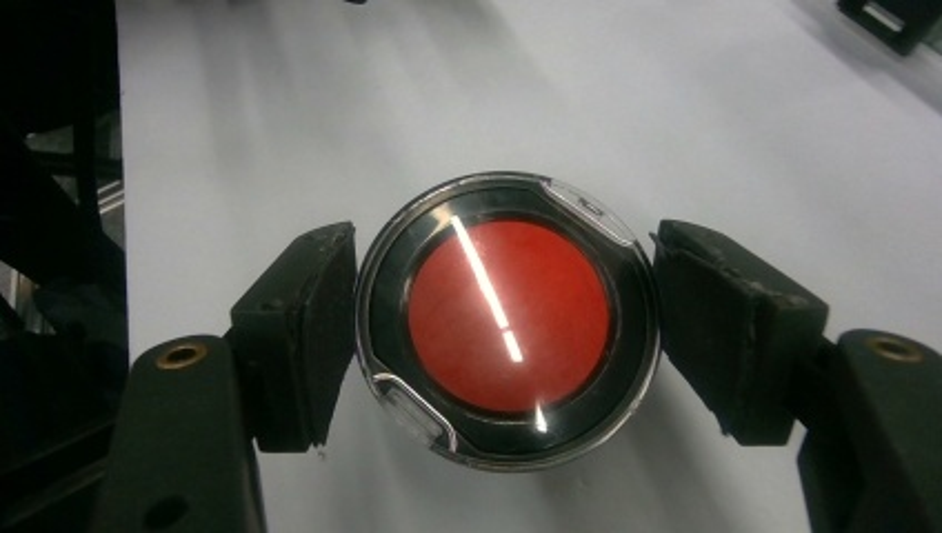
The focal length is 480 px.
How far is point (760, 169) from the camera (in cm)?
13.7
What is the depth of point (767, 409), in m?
0.071
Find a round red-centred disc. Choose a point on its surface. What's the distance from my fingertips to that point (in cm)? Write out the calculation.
Where the fingertips would meet: pixel (508, 294), depth ≈ 11.2 cm
Round red-centred disc: pixel (507, 305), depth ≈ 8.6 cm
Forward = object depth - fingertip depth = 8.6 - 11.2 = -2.6 cm
Right of the fingertips ≈ -0.2 cm
Down from the fingertips ≈ 0.0 cm
Straight-line distance = sqrt(forward^2 + right^2 + down^2) = sqrt((-2.6)^2 + (-0.2)^2 + 0.0^2) = 2.6 cm
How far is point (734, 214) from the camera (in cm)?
13.2
